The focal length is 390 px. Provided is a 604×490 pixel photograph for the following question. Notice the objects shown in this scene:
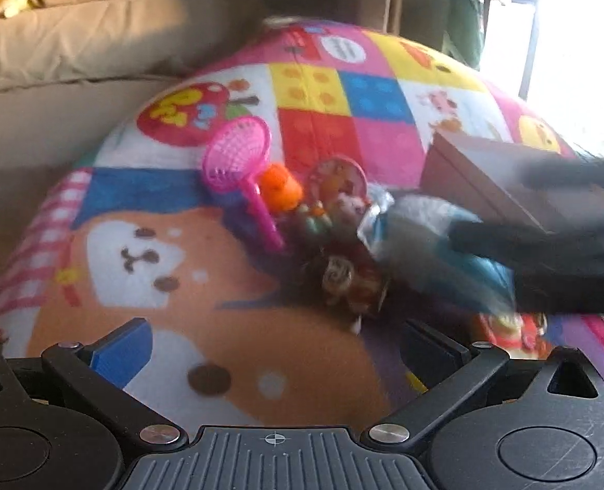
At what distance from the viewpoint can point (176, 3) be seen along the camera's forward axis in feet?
3.250

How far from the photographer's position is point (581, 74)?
75.16 inches

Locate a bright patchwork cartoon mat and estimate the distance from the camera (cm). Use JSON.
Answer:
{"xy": [315, 91], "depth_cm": 47.3}

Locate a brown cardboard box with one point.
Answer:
(502, 180)

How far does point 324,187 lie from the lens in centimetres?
32.6

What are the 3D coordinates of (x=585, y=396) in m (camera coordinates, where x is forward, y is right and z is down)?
(0.071, 0.069, 0.037)

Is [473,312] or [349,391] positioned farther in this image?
[473,312]

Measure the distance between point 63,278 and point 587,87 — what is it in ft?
9.321

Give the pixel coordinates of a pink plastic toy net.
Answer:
(239, 156)

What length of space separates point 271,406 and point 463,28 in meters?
1.641

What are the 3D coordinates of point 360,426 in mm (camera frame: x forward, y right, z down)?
(179, 31, 91)

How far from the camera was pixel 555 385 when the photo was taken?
80mm

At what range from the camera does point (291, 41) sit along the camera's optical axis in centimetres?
53.9

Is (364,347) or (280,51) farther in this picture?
(280,51)

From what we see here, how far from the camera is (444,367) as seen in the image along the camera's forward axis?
105mm

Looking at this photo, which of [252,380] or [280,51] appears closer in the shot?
[252,380]

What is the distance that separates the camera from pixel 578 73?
76.12 inches

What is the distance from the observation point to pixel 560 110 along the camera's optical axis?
86.01 inches

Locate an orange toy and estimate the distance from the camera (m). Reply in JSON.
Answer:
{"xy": [282, 187], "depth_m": 0.308}

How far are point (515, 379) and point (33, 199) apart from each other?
78.6 centimetres

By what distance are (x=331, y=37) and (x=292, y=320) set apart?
51.4 centimetres
